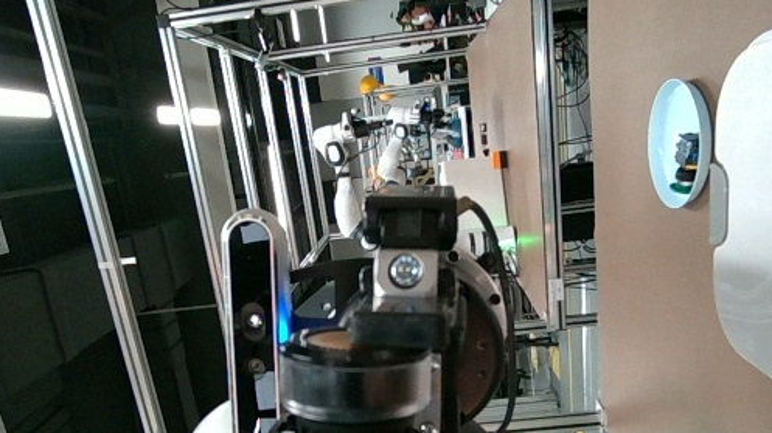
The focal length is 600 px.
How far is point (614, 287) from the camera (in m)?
1.332
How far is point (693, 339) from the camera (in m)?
0.937
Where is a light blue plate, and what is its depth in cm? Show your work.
Pixel: (681, 112)
Edges: (680, 79), (680, 207)
Size in the image = 207 - 79 = 128 px
Actual size ≈ 17.9 cm
Depth = focal length * actual size / size in the image = 600 * 17.9 / 128 = 83.9 cm
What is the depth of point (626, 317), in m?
1.264
